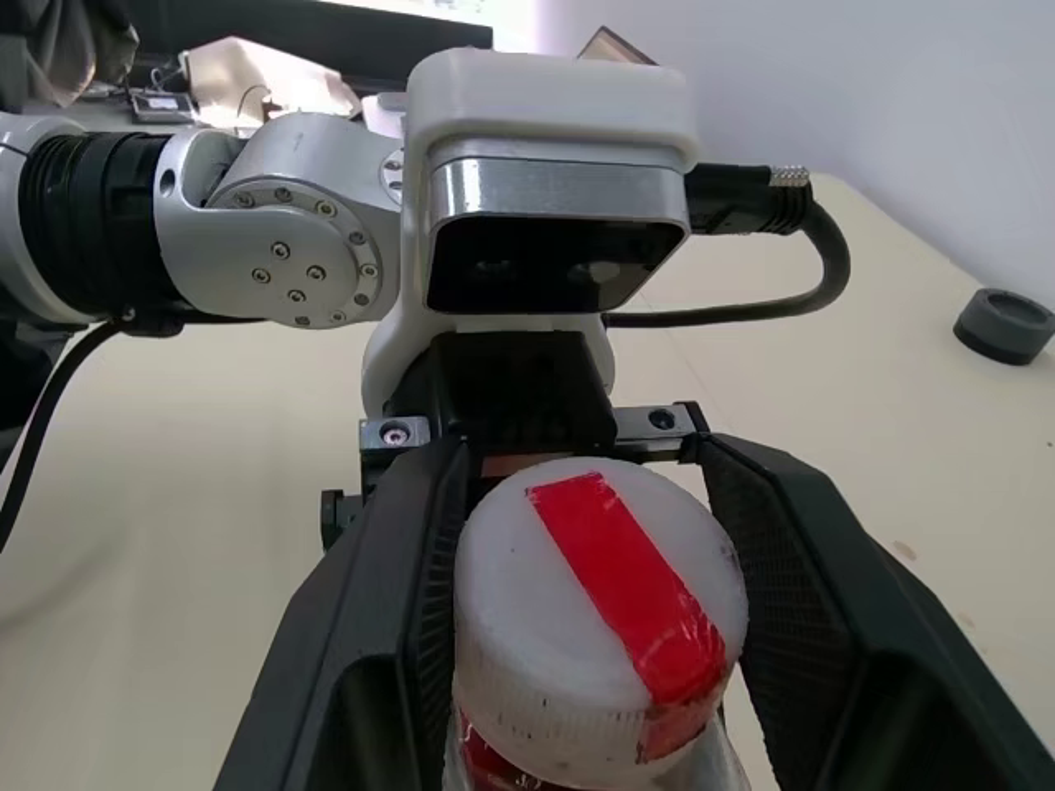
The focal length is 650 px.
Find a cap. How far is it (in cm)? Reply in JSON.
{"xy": [599, 627], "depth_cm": 7.3}
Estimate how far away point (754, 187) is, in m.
0.13
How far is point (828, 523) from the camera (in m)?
0.07
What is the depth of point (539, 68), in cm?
9.7
